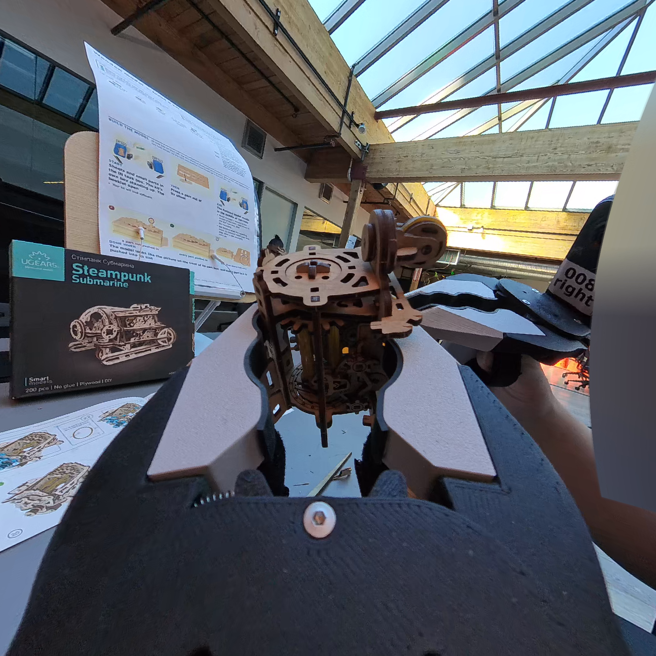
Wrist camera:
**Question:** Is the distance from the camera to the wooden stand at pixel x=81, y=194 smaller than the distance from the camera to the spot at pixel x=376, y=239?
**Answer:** nope

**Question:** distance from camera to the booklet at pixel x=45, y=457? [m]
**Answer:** 0.243 m

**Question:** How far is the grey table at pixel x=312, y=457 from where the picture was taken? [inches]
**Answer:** 13.0 in

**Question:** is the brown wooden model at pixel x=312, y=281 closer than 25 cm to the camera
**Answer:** yep

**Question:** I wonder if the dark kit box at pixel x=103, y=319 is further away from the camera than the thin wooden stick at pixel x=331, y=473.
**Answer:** yep

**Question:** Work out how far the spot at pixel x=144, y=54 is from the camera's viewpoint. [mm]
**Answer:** 3139 mm

